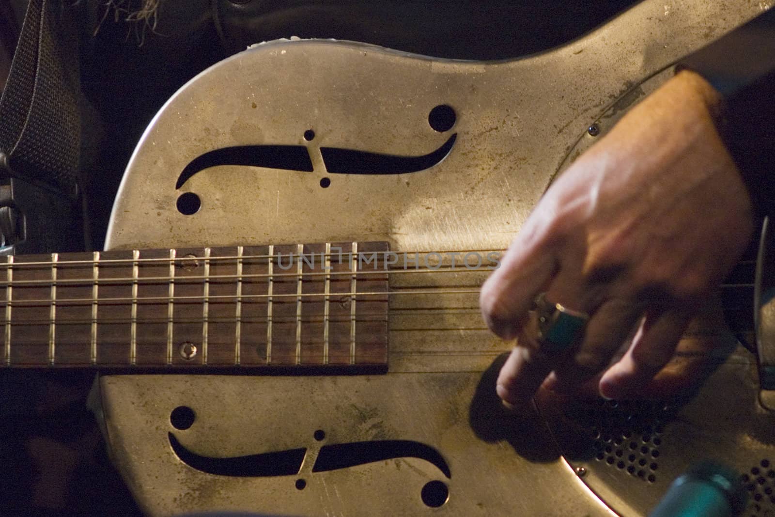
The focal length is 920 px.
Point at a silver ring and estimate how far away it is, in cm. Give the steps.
Pixel: (557, 325)
Endpoints: (534, 300), (574, 342)
Apparent size = sqrt((574 - 534)**2 + (342 - 300)**2) = 58 px
Actual size ~ 2.2 cm
Distance from the camera = focal length * actual size / apparent size = 920 * 2.2 / 58 = 34.9 cm
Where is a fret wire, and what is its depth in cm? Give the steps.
Pixel: (326, 306)
Endpoints: (325, 364), (328, 242)
Apparent size = sqrt((328 - 325)**2 + (364 - 242)**2) = 122 px
Actual size ~ 5.9 cm
Distance from the camera = focal length * actual size / apparent size = 920 * 5.9 / 122 = 44.5 cm
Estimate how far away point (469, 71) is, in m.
0.46
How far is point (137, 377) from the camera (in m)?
0.46
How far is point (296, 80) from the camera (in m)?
0.47
